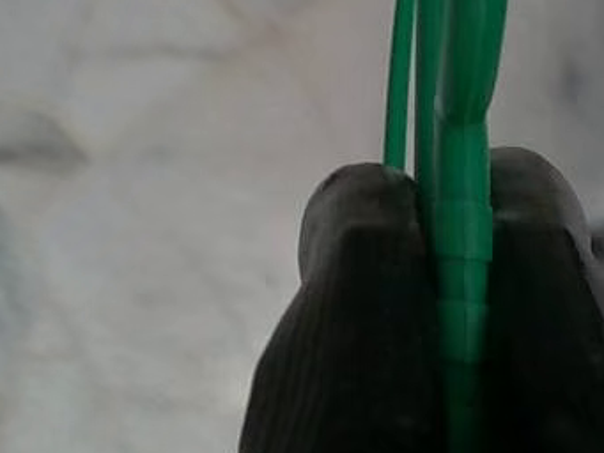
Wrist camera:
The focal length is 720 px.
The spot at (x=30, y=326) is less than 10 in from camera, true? No.
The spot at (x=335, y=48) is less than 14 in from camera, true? No.
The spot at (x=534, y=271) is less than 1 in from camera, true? No.
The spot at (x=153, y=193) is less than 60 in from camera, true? Yes.
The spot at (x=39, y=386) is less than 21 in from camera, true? No.
